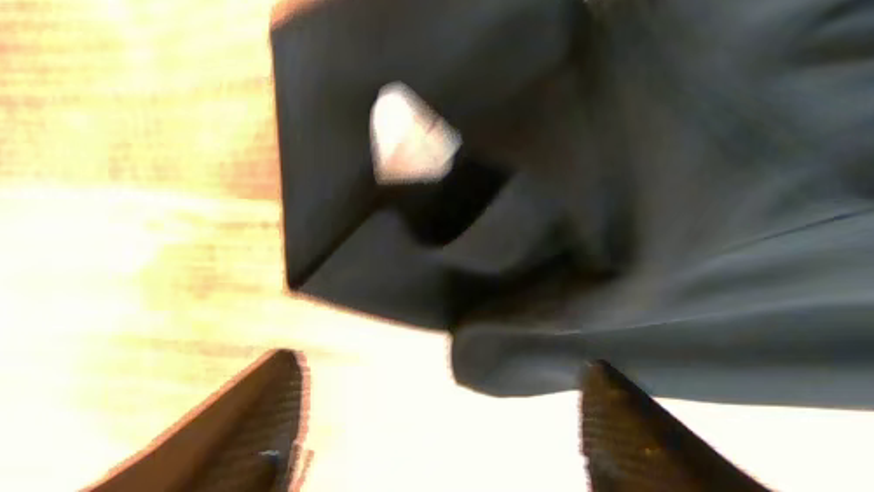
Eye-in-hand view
Advance the TCP 200 millimeters along its approach direction: would it remain short of the fabric near 728,236? Yes or no?
Answer:
No
Which direction and how far sideways to align the fingertips with the fabric near 728,236? A rough figure will do.
Answer:
Right 102 millimeters
